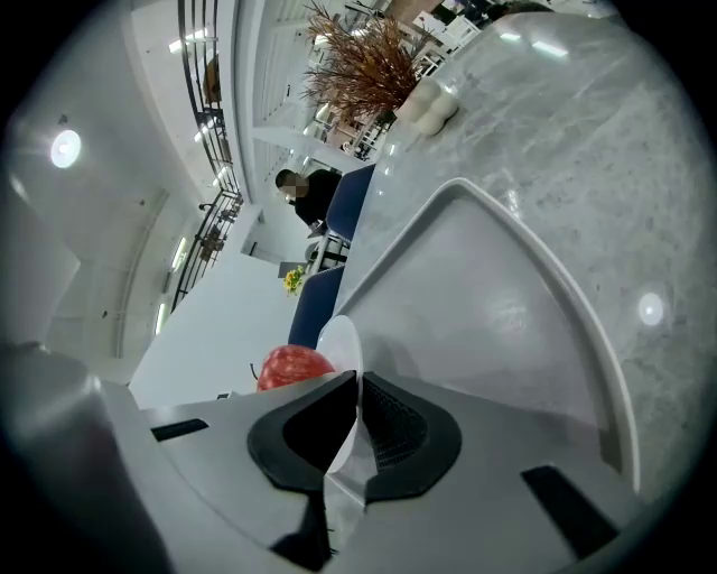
Input: please estimate depth for the spot at (445,142)
I need it in m. Round it. Digits only.
Output: 0.19
Input: Camera-to-spot at (241,261) range in m? Round it. Digits only.
Output: 2.42
Input: Who's farther from the camera here, the spot at (464,167) or the spot at (233,278)?
Output: spot at (233,278)
